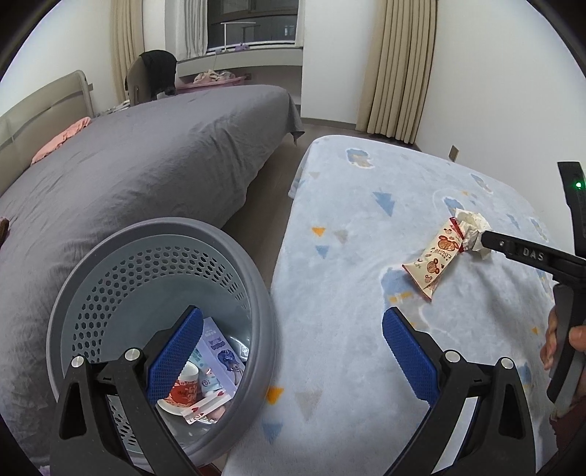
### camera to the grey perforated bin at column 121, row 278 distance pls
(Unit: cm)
24.1

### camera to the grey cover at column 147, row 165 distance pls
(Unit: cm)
34.9

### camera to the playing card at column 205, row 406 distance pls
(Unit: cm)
26.7

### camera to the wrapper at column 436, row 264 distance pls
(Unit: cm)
19.4

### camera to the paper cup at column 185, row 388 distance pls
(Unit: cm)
26.0

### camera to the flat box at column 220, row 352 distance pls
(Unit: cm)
32.1

